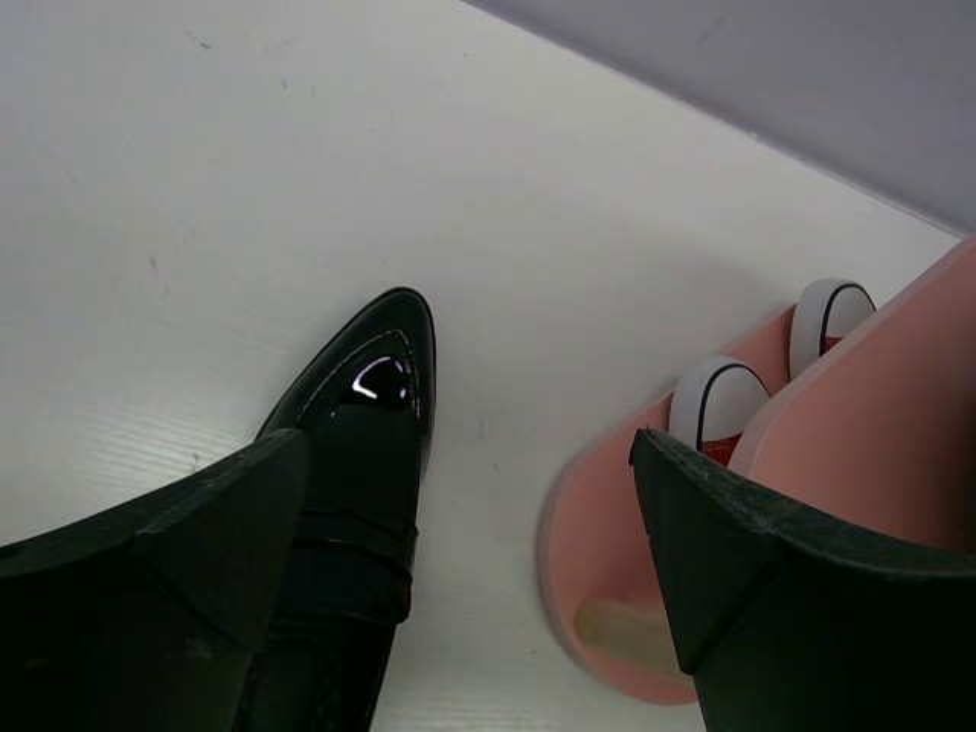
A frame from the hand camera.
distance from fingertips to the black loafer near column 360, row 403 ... 16.8 cm
